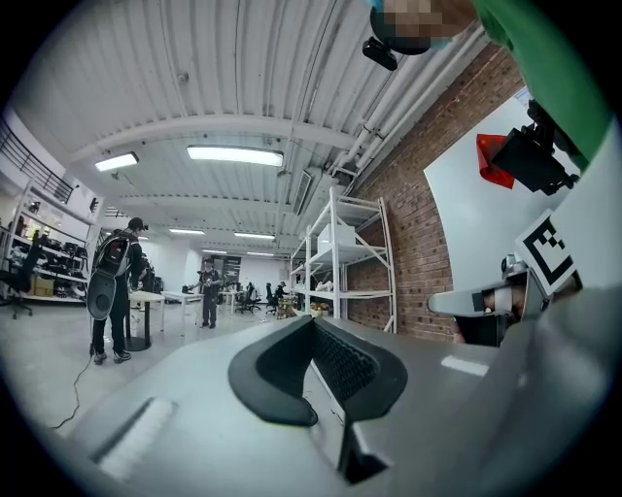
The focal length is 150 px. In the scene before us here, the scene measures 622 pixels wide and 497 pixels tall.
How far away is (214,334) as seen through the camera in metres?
2.366

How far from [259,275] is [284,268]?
968mm

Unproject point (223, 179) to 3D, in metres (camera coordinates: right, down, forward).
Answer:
(-1.597, -1.229, 2.345)

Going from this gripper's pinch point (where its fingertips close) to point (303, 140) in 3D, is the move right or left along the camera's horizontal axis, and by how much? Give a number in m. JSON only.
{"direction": "left", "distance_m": 0.082}

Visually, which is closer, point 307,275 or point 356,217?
point 356,217

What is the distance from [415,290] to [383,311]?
1.544 ft

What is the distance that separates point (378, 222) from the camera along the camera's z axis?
1.607 meters

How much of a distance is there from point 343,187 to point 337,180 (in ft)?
0.661

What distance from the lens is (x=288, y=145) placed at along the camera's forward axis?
5.102ft

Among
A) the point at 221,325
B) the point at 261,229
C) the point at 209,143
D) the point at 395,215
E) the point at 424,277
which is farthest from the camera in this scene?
the point at 261,229

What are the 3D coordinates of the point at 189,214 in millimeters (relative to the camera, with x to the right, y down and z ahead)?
(-3461, -898, 3464)

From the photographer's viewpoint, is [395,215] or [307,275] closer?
[395,215]

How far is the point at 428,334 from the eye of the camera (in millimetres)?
852

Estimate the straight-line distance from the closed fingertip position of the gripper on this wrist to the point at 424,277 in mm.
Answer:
1290

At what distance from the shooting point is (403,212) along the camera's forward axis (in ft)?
4.096

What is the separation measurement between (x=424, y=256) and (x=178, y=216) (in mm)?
5598

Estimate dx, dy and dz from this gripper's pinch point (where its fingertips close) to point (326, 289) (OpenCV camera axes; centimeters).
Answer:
(18.1, 45.1, 148.5)

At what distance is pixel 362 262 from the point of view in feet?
6.054

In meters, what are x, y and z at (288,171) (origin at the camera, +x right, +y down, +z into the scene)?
(-0.275, -0.968, 1.778)

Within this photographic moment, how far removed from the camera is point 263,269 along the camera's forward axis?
5323mm

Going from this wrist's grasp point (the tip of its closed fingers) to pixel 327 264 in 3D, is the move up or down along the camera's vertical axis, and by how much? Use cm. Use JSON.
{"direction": "down", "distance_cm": 24.8}

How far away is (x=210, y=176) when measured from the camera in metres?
2.223

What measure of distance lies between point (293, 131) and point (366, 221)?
4.500 feet

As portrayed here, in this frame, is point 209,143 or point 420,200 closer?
point 420,200

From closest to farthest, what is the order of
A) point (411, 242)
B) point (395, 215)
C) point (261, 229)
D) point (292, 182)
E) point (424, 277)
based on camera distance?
point (424, 277), point (411, 242), point (395, 215), point (292, 182), point (261, 229)

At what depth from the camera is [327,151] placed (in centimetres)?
191.5

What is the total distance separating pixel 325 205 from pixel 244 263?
3933mm
